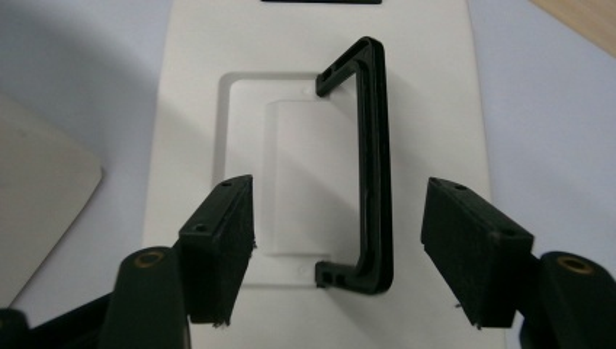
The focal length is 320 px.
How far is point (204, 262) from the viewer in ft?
0.229

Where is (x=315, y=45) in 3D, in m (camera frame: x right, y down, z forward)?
(0.005, -0.073, 0.179)

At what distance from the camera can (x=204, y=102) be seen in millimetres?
170

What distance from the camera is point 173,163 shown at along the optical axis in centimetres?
16.3

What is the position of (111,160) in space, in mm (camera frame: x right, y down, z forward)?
(-116, -8, 186)

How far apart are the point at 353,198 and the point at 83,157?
0.463ft

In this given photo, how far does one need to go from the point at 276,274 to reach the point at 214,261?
92 mm

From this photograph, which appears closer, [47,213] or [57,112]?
[47,213]

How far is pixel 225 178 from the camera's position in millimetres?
166

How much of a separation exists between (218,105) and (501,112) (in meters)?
0.168

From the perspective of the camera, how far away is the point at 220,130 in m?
0.169

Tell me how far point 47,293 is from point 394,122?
0.212 m

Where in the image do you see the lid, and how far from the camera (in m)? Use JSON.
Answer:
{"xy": [436, 109], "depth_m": 0.173}

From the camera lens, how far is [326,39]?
180 millimetres

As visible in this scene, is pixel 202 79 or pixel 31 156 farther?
pixel 202 79

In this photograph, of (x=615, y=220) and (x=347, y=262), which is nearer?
(x=347, y=262)

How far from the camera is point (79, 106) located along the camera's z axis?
19.2 cm

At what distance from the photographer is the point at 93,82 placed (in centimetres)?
19.5
